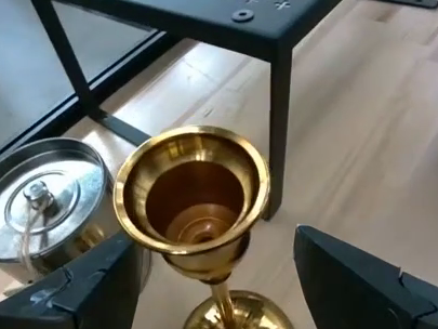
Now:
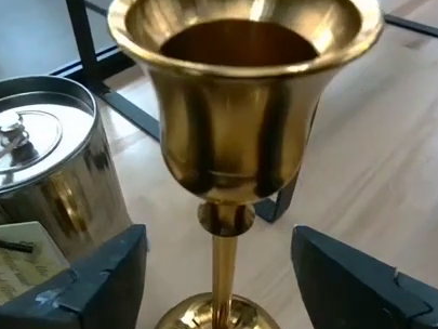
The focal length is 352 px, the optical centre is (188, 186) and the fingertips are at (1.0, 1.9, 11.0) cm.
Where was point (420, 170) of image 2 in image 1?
[396, 147]
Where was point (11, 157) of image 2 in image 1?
[43, 217]
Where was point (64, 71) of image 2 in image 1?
[64, 105]
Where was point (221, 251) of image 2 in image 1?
[217, 292]
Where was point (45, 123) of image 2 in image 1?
[63, 181]
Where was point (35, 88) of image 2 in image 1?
[46, 149]
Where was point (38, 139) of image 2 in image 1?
[61, 196]
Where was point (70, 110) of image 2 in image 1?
[81, 165]
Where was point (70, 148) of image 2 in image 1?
[89, 203]
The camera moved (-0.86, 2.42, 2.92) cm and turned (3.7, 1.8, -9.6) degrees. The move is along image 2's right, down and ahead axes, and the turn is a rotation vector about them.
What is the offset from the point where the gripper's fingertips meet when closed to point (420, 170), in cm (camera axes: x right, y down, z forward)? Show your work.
In image 1: (396, 147)
Lens distortion: small
Without the rotation = (396, 147) rotated by (-3.7, -1.8, 9.6) degrees = (383, 204)
Parallax in x = 383 − 420 = -37 px
Pixels from centre = 383 − 188 = 195 px
Depth = (focal length × move right − pixels from centre × move ahead) / parallax = (352 × (-0.86) − 195 × 2.92) / (-37) = (-302.72 − 569.4) / (-37) = -872.12 / (-37) = 23.6 cm
Right of the camera = (x − centre x) × depth / focal length = (420 − 188) × 23.6 / 352 = 15.6 cm
Down from the camera = (y − centre y) × depth / focal length = (170 − 186) × 23.6 / 352 = -1.1 cm
From the fingertips = (right, down, depth) − fingertips = (15.6, -1.1, 23.6) − (1.0, 1.9, 11.0) = (14.6, -3.0, 12.6) cm
Would the fingertips close on that exact spot? no
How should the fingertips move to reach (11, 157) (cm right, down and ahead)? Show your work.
In image 1: (43, 217)
Lens distortion: small
Without the rotation = (43, 217) rotated by (-3.7, -1.8, 9.6) degrees = (24, 214)
Parallax in y = 214 − 157 = 57 px
Pixels from centre = 214 − 186 = 28 px
Depth = (focal length × move down − pixels from centre × move ahead) / parallax = (352 × 2.42 − 28 × 2.92) / 57 = (851.84 − 81.76) / 57 = 770.08 / 57 = 13.5 cm
Right of the camera = (x − centre x) × depth / focal length = (11 − 188) × 13.5 / 352 = -6.8 cm
Down from the camera = (y − centre y) × depth / focal length = (157 − 186) × 13.5 / 352 = -1.1 cm
From the fingertips = (right, down, depth) − fingertips = (-6.8, -1.1, 13.5) − (1.0, 1.9, 11.0) = (-7.8, -3.0, 2.5) cm
Would the fingertips close on that exact spot? no
